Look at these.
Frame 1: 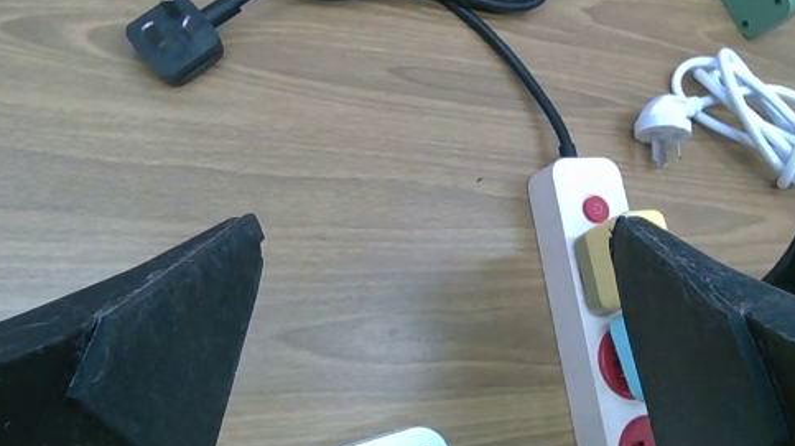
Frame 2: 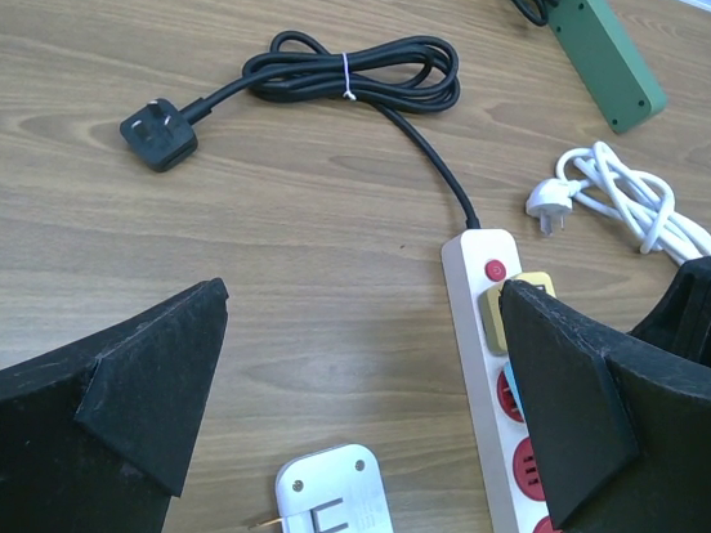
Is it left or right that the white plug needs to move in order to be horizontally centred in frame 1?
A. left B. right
A.
